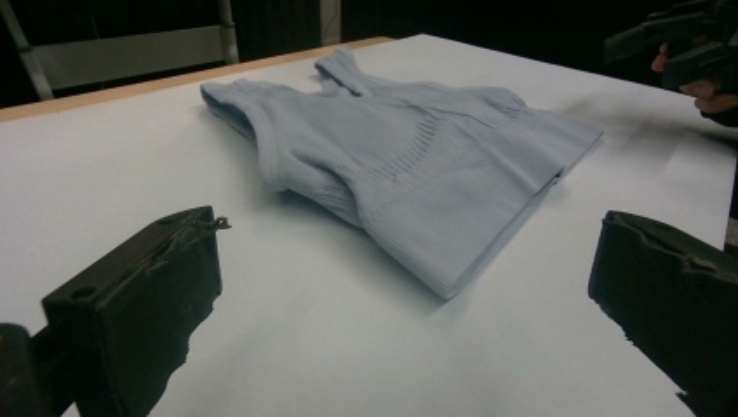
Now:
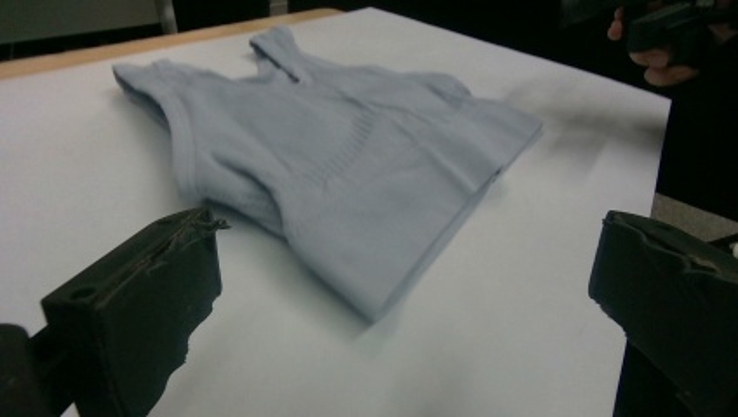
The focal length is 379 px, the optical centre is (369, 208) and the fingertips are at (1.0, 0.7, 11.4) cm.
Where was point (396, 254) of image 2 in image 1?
[463, 242]
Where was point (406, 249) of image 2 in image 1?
[473, 239]
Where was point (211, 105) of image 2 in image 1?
[289, 111]
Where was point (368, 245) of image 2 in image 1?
[437, 232]
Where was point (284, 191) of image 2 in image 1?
[359, 181]
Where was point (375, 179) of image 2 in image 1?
[440, 175]
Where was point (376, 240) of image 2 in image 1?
[445, 228]
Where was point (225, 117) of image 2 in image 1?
[301, 121]
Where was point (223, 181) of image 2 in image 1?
[303, 174]
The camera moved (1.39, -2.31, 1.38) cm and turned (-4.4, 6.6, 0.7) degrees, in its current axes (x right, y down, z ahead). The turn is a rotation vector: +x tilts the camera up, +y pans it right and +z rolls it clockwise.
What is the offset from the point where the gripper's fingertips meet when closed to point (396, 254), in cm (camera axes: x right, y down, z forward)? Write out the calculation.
In image 1: (463, 242)
Lens distortion: small
With the camera's turn undone = (463, 242) rotated by (4.4, -6.6, -0.7) degrees = (418, 212)
Parallax in y = 212 - 254 = -42 px
Pixels from centre = 212 - 208 = 4 px
Depth = (focal length × move down - pixels from centre × move ahead) / parallax = (379 × (-2.31) - 4 × 1.38) / (-42) = (-875.49 - 5.52) / (-42) = -881.01 / (-42) = 21.0 cm
Right of the camera = (x - centre x) × depth / focal length = (396 - 369) × 21.0 / 379 = 1.5 cm
Down from the camera = (y - centre y) × depth / focal length = (254 - 208) × 21.0 / 379 = 2.5 cm
From the fingertips = (right, down, depth) - fingertips = (1.5, 2.5, 21.0) - (1.0, 0.7, 11.4) = (0.5, 1.8, 9.6) cm
If I closed now, would that point be between the fingertips? no
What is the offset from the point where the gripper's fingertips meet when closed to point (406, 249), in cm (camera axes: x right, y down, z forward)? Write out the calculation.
In image 1: (473, 239)
Lens distortion: small
With the camera's turn undone = (473, 239) rotated by (4.4, -6.6, -0.7) degrees = (427, 208)
Parallax in y = 208 - 249 = -41 px
Pixels from centre = 208 - 208 = 0 px
Depth = (focal length × move down - pixels from centre × move ahead) / parallax = (379 × (-2.31) - 0 × 1.38) / (-41) = (-875.49 - 0) / (-41) = -875.49 / (-41) = 21.4 cm
Right of the camera = (x - centre x) × depth / focal length = (406 - 369) × 21.4 / 379 = 2.1 cm
Down from the camera = (y - centre y) × depth / focal length = (249 - 208) × 21.4 / 379 = 2.3 cm
From the fingertips = (right, down, depth) - fingertips = (2.1, 2.3, 21.4) - (1.0, 0.7, 11.4) = (1.1, 1.6, 10.0) cm
If I closed now, would that point be between the fingertips? no
